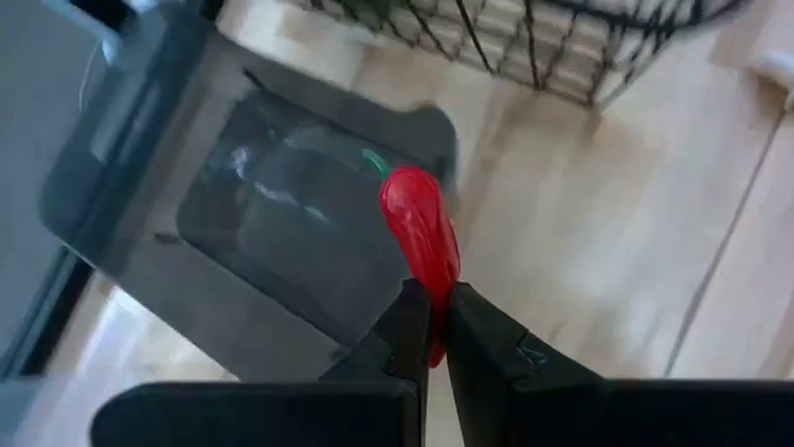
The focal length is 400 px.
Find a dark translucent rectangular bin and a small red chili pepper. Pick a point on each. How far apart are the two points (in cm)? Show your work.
Dark translucent rectangular bin: pixel (268, 224), depth ≈ 26.6 cm
Small red chili pepper: pixel (419, 236), depth ≈ 10.1 cm
Gap in the image plane ≈ 9.2 cm
Depth gap = 26.6 - 10.1 = 16.5 cm
Distance = √(gap in the image plane² + depth gap²) = √(9.2² + 16.5²) = 18.9 cm
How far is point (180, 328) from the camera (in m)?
0.26
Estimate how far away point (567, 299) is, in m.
0.21
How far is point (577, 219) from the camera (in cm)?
21.9
